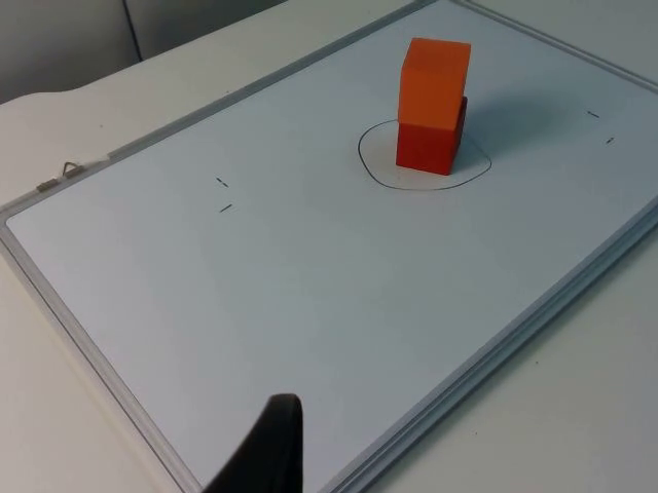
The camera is 381 mm above the table.
